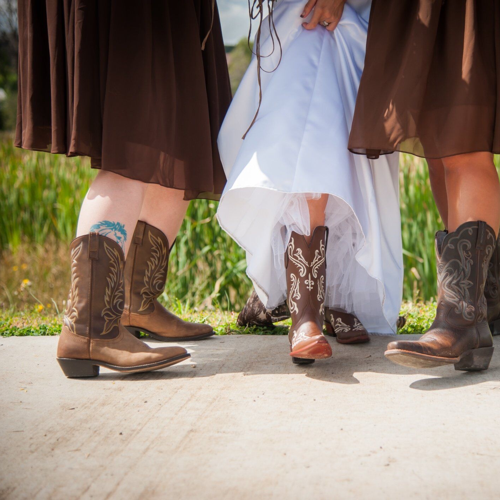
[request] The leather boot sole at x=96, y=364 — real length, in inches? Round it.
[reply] Approx. 11 in
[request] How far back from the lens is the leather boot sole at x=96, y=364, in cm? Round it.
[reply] Approx. 184 cm
